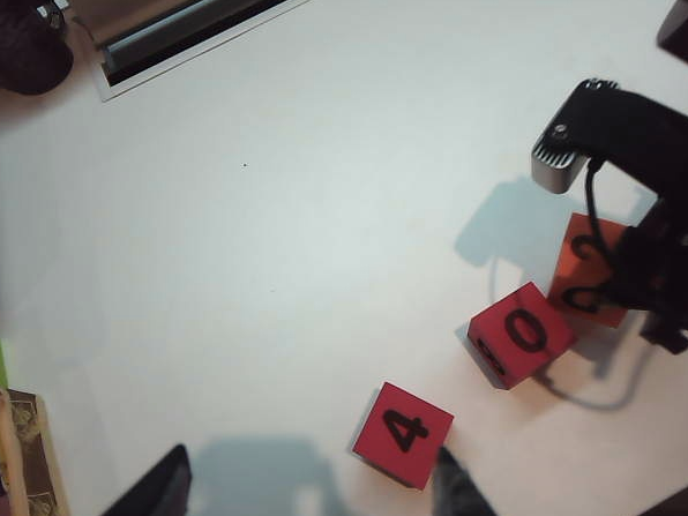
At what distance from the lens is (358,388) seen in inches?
16.04

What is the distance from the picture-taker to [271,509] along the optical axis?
0.386 m

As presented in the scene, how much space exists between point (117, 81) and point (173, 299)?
264mm

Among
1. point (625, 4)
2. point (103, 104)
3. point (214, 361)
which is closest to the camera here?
point (214, 361)

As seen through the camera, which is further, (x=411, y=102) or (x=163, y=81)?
(x=163, y=81)

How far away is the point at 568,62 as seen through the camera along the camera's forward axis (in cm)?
48.6

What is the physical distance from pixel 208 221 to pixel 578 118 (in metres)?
0.328

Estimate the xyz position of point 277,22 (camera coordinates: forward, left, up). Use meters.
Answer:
(0.563, 0.071, 0.251)

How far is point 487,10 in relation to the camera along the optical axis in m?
0.524

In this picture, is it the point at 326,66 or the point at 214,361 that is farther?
the point at 326,66

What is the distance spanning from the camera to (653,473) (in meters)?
0.352

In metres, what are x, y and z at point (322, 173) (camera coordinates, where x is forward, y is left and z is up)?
(0.484, 0.020, 0.078)

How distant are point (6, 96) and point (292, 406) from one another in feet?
1.555

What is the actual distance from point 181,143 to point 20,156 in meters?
0.174

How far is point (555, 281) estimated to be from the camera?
0.360 metres

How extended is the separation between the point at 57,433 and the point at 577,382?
410 mm

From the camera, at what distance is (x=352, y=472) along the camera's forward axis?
38.6cm

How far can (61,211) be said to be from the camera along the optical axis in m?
0.515

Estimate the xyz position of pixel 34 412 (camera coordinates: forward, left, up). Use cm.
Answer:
(43.2, 24.9, -12.5)

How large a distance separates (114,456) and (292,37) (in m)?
0.428

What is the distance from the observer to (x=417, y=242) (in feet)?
1.457

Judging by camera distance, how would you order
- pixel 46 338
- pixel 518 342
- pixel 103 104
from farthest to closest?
pixel 103 104 → pixel 46 338 → pixel 518 342

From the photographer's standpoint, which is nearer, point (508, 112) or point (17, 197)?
point (508, 112)
